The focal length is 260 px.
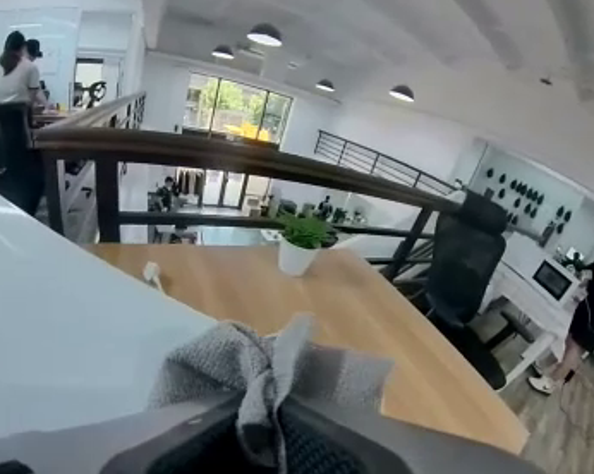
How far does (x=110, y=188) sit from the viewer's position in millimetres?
605

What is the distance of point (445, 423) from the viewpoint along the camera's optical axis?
1.381 ft

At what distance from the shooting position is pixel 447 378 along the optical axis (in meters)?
0.54

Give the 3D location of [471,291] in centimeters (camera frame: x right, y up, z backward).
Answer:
(101.2, -28.9, -136.0)

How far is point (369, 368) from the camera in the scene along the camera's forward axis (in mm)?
113

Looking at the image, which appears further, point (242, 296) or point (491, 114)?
point (491, 114)

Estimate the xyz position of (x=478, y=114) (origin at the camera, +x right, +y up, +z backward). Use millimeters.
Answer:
(3697, 2553, -4667)

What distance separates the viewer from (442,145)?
17.846 feet

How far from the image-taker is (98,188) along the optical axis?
1.947 ft

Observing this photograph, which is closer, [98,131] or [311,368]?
[311,368]

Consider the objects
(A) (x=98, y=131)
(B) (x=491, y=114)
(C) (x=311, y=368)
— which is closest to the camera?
(C) (x=311, y=368)

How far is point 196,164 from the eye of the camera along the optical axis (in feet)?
2.28

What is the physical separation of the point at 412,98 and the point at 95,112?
216.97 inches

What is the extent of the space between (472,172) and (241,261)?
6.65 meters

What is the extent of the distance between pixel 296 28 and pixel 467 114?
4.01 m

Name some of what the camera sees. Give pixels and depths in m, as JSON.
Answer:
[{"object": "crumpled grey woven cloth", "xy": [258, 366], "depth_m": 0.097}]

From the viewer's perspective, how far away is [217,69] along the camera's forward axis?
5.59m

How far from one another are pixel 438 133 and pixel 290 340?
6656 mm
